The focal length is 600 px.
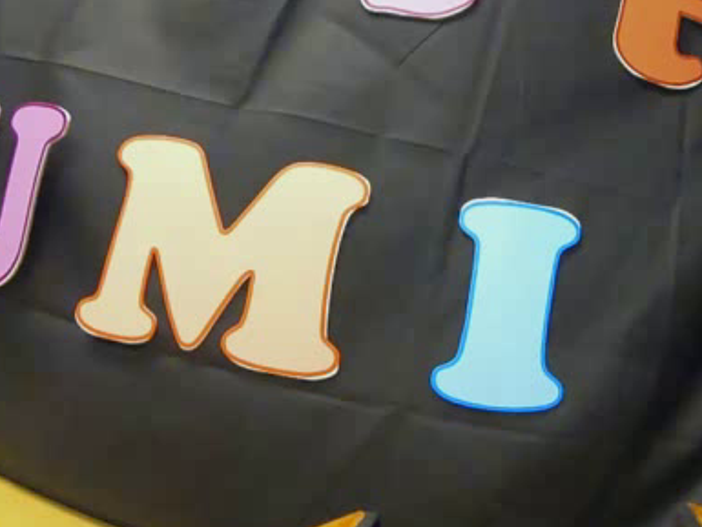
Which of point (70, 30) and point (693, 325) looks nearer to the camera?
point (693, 325)

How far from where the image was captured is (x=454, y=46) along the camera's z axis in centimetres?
80.8

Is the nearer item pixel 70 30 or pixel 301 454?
pixel 301 454

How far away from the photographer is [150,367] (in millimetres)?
733

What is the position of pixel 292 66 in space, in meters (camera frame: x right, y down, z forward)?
(-0.099, -0.317, 0.811)

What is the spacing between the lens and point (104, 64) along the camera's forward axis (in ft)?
2.677

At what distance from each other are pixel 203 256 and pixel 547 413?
499 mm

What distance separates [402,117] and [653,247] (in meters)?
0.411

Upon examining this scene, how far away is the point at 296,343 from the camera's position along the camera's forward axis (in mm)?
730

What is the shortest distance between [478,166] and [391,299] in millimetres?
236

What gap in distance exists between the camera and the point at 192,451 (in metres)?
0.720

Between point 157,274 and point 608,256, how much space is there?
1.992ft

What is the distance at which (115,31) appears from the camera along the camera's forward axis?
2.720ft

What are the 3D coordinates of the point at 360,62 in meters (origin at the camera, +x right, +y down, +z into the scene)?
(0.000, -0.326, 0.809)

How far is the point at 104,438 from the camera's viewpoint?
2.387ft

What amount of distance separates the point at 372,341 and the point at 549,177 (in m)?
0.349

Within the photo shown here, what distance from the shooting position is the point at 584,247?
74.5 centimetres

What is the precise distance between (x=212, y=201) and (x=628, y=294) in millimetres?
577

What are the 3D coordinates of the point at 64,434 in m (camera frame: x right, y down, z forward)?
(-0.427, 0.264, 0.733)

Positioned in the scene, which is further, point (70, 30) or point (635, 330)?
point (70, 30)

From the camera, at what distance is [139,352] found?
0.736 m
